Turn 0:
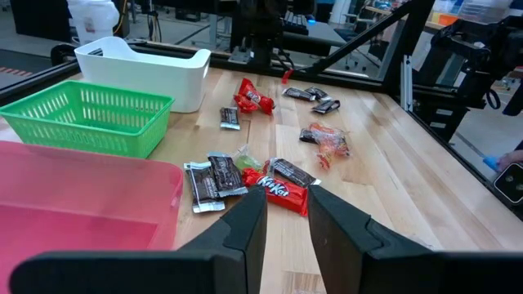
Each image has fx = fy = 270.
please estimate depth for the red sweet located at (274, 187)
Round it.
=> 12 inches
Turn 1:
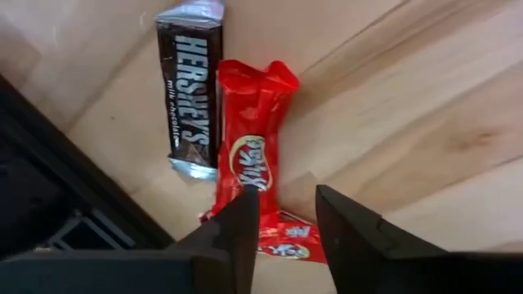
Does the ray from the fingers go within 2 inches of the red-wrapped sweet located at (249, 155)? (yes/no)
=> yes
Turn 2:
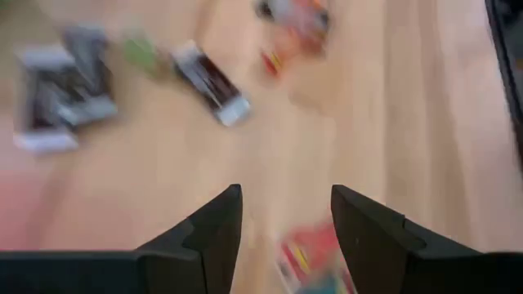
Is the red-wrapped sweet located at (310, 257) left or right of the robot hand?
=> right
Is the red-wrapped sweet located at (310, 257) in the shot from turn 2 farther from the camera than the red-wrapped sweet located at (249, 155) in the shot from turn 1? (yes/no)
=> yes
